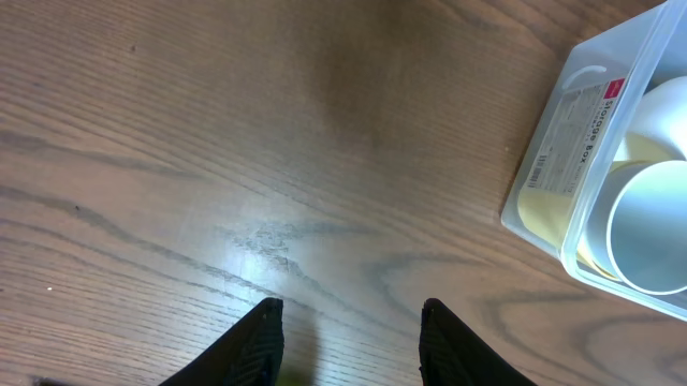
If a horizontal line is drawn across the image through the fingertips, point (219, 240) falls above it.
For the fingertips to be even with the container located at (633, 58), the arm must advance 5.4 in.
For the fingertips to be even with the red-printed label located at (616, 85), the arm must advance 5.3 in.
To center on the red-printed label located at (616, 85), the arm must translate right.
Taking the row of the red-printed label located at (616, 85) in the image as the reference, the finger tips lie below it.
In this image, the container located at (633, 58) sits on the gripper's right.
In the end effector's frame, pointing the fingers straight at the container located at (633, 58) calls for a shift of 6.4 in to the right and 2.2 in up.
